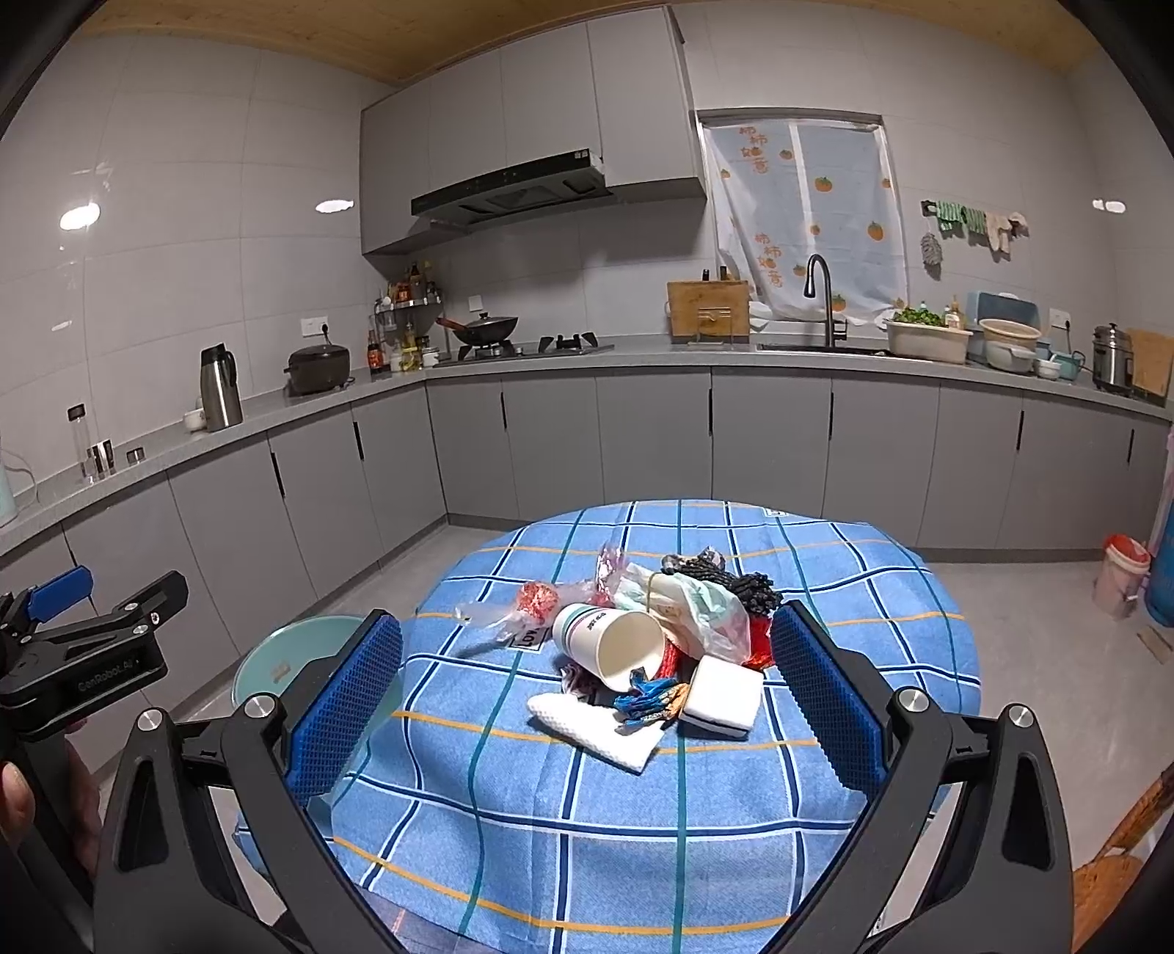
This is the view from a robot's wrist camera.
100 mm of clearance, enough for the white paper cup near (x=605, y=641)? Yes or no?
yes
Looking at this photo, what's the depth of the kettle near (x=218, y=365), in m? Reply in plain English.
The kettle near (x=218, y=365) sits 1.022 m from the camera.
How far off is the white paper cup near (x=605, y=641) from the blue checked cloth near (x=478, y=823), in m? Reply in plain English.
The real-world distance between the blue checked cloth near (x=478, y=823) and the white paper cup near (x=605, y=641) is approximately 0.181 m.
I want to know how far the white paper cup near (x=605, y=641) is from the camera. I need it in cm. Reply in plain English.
The white paper cup near (x=605, y=641) has a depth from the camera of 33.7 cm.
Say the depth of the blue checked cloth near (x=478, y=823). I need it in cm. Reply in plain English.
From where the picture was taken, the blue checked cloth near (x=478, y=823) is about 26.7 cm away.
